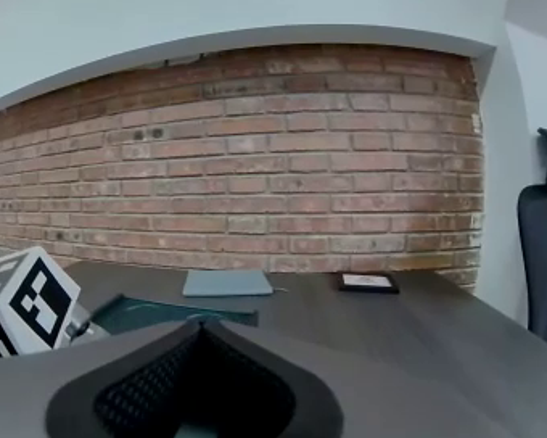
Depth reading at pixel (58, 57) (m)? Just the number.
Answer: 0.484
Camera-to-pixel (135, 216) range (m)? Just the number.
Answer: 0.704
what depth is pixel (29, 260) at
Give it in m. Just the number.
Answer: 0.116
I'm trying to figure out if pixel (404, 70) or pixel (124, 39) is closer to the camera. Which?
Answer: pixel (124, 39)
the depth at pixel (235, 31) (m)? Just the number.
Answer: 0.519
Give me the depth of pixel (79, 274). Give it in m. Just the number.
Answer: 0.586
Find the distance between pixel (29, 260) and pixel (404, 70). Give it in m. Just the number.
Answer: 0.936
